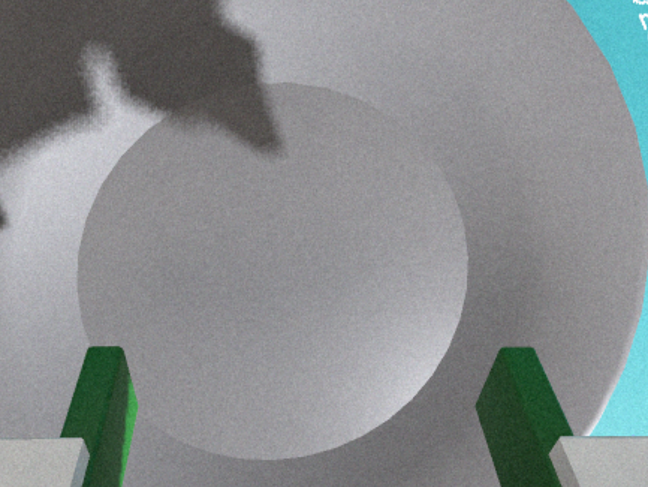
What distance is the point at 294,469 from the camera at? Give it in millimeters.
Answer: 188 millimeters
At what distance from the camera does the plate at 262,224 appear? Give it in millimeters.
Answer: 167 millimeters
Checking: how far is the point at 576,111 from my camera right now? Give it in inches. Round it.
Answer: 6 inches
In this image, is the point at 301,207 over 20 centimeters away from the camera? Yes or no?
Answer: no
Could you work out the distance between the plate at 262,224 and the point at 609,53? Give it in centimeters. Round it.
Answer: 12 centimeters
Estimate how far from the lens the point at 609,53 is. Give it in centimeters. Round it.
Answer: 18 centimeters
